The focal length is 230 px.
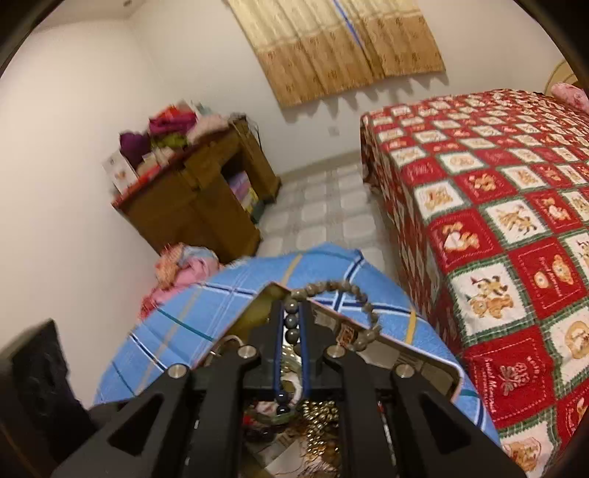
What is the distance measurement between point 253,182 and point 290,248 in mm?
748

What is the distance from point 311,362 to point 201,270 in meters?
1.114

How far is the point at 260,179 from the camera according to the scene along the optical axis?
1774 mm

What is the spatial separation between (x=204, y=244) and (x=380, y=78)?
177.4 cm

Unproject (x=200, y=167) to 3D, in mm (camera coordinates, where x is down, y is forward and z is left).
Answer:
(-416, 1009, 435)

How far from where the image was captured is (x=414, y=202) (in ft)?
1.120

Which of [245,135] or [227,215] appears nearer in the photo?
[227,215]

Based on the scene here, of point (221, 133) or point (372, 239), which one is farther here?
point (221, 133)

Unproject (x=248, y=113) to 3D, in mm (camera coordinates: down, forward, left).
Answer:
(-1214, 1709, 347)

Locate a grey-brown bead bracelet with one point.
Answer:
(368, 313)

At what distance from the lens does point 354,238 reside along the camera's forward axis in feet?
3.931

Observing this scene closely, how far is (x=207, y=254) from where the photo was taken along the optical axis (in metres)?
1.160

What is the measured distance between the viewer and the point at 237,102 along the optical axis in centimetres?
163.1

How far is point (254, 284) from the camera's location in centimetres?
30.6

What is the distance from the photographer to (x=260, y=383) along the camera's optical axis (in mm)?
69

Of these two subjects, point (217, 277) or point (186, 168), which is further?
point (186, 168)

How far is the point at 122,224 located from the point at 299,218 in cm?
119.6

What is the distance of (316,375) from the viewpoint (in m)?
0.072
